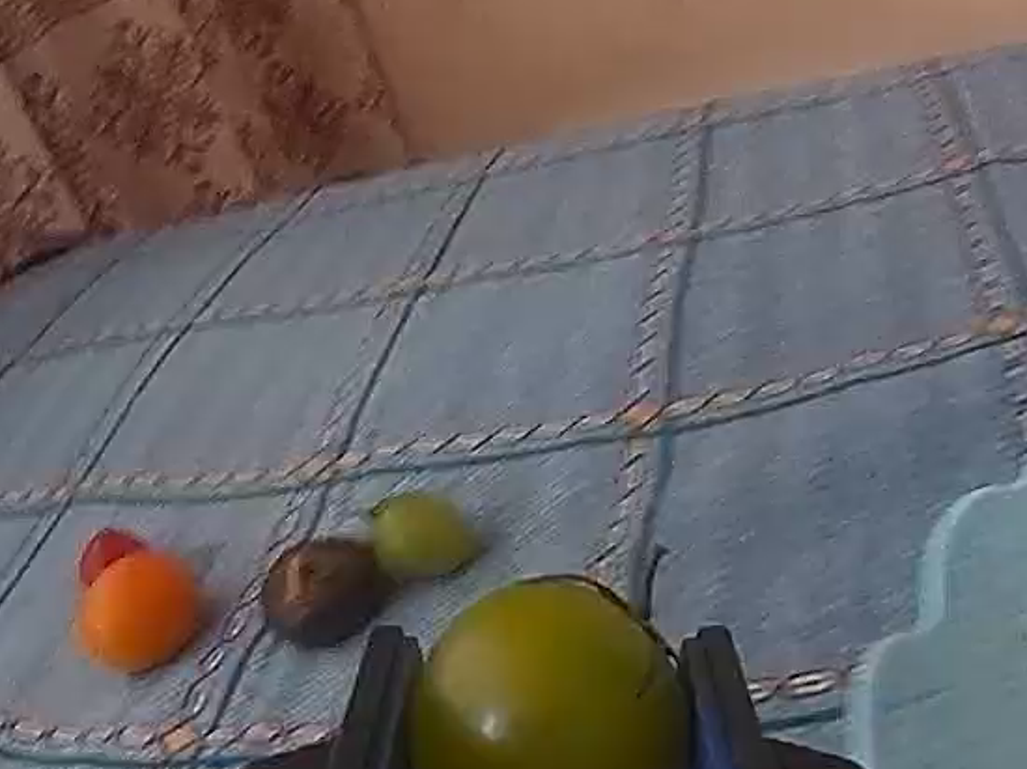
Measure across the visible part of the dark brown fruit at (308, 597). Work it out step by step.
Physical size ≈ 3.9 cm
Endpoints: (267, 619), (380, 562)
Size in pixels = √((380 − 267)² + (619 − 562)²) = 127 px
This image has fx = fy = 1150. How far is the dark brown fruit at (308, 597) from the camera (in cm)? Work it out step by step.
Depth = focal length × physical size ÷ size in pixels = 1150 × 3.9 ÷ 127 = 35.3 cm
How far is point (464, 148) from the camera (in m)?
1.353
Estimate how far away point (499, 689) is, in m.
0.114
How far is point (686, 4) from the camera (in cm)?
119.5
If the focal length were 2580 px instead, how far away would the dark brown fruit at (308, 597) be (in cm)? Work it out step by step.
Depth = focal length × physical size ÷ size in pixels = 2580 × 3.9 ÷ 127 = 79.2 cm
